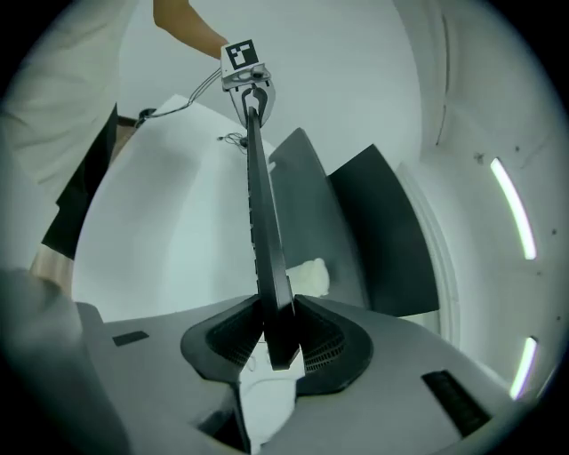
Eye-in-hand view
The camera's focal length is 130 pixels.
1. Between the spot at pixel <187, 219> and the cup located at <308, 275>, how far is it? Round it.
33 cm.
2. Am I right that the monitor located at <391, 231> is closer to the camera than the cup located at <308, 275>, or not?
No.
3. What is the depth value of the spot at pixel <187, 219>? Round it.
31 cm.
